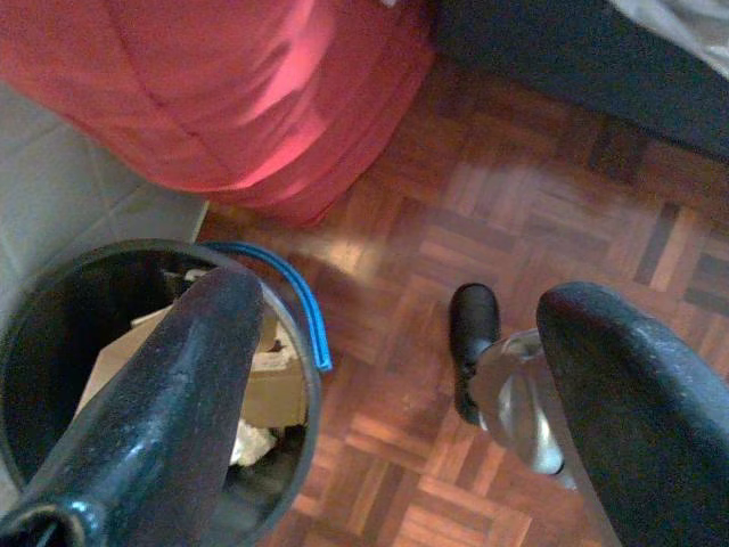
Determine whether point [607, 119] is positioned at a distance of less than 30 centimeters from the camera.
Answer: no
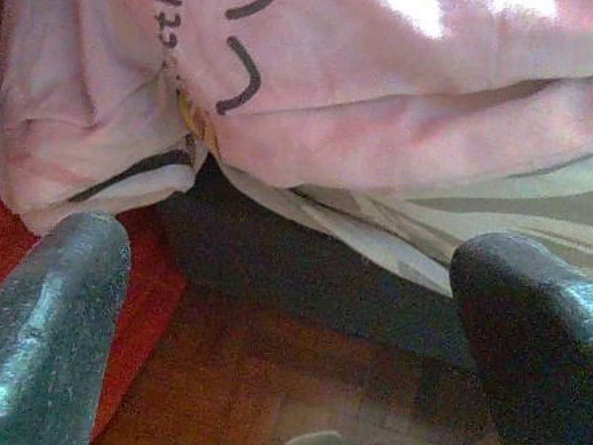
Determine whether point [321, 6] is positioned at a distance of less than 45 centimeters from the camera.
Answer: yes
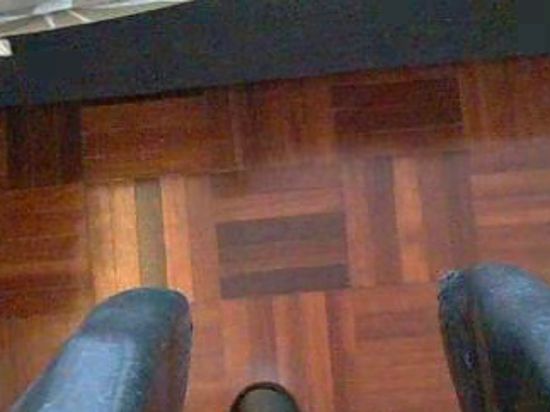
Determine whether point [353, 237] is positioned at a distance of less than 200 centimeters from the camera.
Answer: yes
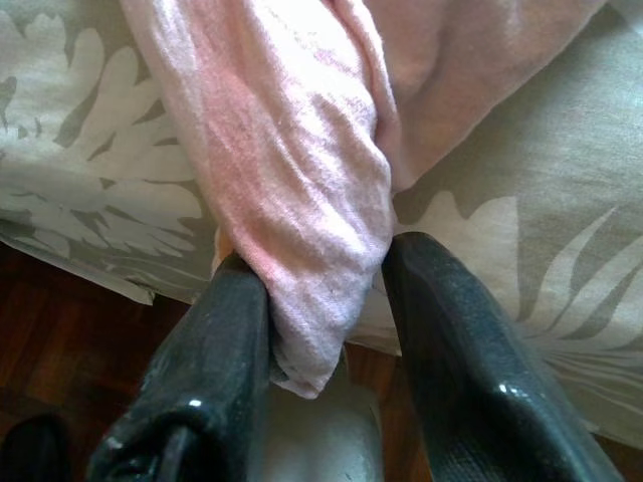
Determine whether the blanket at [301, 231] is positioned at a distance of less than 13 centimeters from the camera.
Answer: yes
